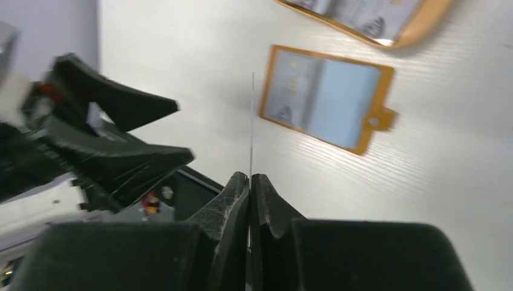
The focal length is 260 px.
Query: how wide would u say the card holder at (326, 89) is
Tell me briefly.
Result: Approximately 4.0 inches.
Query: How far from the silver VIP card at (378, 18) is the card holder at (326, 89)? Tell me briefly.
Result: Close to 3.5 inches.
Query: Compute the real length of the card holder at (326, 89). Tell me briefly.
Result: I'd guess 6.8 inches.
